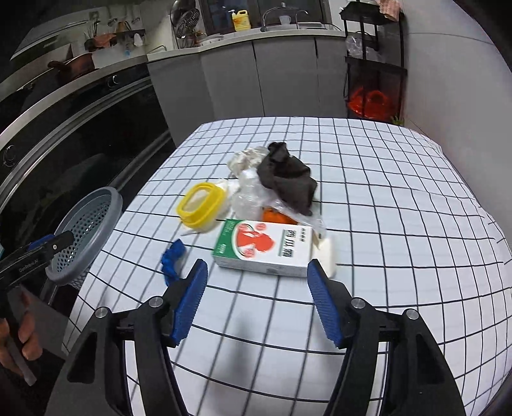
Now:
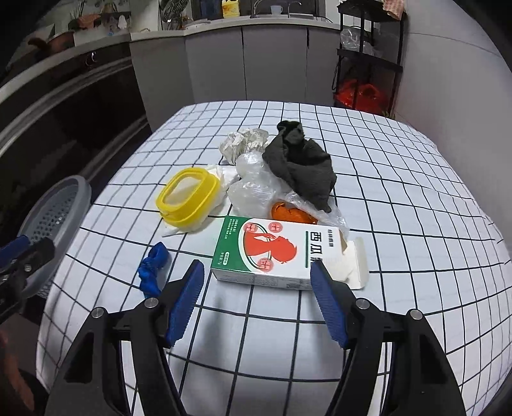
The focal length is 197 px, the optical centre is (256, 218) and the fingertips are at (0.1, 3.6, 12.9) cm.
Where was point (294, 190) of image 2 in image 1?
[279, 199]
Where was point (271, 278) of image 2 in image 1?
[253, 263]
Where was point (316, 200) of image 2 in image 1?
[297, 206]
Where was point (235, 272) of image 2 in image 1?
[229, 258]
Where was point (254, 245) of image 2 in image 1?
[243, 240]
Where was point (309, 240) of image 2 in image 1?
[285, 236]
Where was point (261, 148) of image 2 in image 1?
[258, 165]
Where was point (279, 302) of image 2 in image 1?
[261, 284]
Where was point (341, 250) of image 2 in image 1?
[311, 244]
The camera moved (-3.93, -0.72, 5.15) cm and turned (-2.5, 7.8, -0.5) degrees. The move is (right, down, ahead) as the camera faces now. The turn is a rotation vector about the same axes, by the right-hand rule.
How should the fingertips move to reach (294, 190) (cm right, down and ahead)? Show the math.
Match in image 1: (279, 199)
Lens distortion: small
Corrected for the turn = (279, 199) rotated by (2.5, -7.8, 0.5) degrees = (252, 191)
Disparity in x = 252 - 294 = -42 px
Pixels from centre = 252 - 256 = -4 px
Depth = (focal length * move right - pixels from centre * move ahead) / disparity = (197 * (-3.93) - (-4) * 5.15) / (-42) = (-774.21 - (-20.6)) / (-42) = -753.61 / (-42) = 17.9 cm
Right of the camera = (x - centre x) * depth / focal length = (294 - 256) * 17.9 / 197 = 3.5 cm
Down from the camera = (y - centre y) * depth / focal length = (190 - 218) * 17.9 / 197 = -2.5 cm
Offset = (right, down, depth) - fingertips = (3.5, -2.5, 17.9) - (0.1, 3.6, 12.9) = (3.4, -6.1, 5.0) cm
Would closing now pinch that exact spot? no
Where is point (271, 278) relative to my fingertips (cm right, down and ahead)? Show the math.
Match in image 1: (253, 263)
Lens distortion: small
Corrected for the turn = (253, 263) rotated by (2.5, -7.8, 0.5) degrees = (226, 254)
Disparity in x = 226 - 271 = -45 px
Pixels from centre = 226 - 256 = -30 px
Depth = (focal length * move right - pixels from centre * move ahead) / disparity = (197 * (-3.93) - (-30) * 5.15) / (-45) = (-774.21 - (-154.5)) / (-45) = -619.71 / (-45) = 13.8 cm
Right of the camera ≈ 1.0 cm
Down from the camera ≈ 4.4 cm
Offset = (right, down, depth) - fingertips = (1.0, 4.4, 13.8) - (0.1, 3.6, 12.9) = (0.9, 0.8, 0.9) cm
Would closing now pinch that exact spot? maybe
